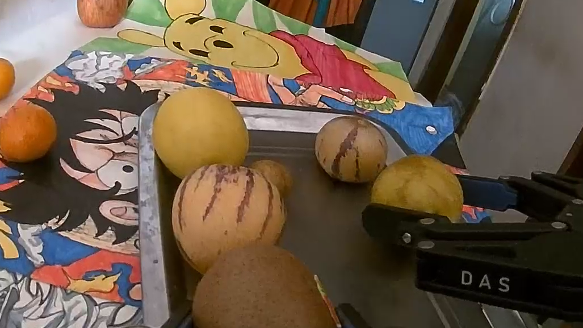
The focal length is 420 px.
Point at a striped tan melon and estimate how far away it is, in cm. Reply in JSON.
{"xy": [227, 207], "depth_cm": 17.7}
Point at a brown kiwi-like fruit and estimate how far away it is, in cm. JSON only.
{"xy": [264, 325], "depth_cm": 12.1}
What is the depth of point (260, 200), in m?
0.185
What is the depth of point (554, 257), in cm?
13.3
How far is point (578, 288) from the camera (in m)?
0.120
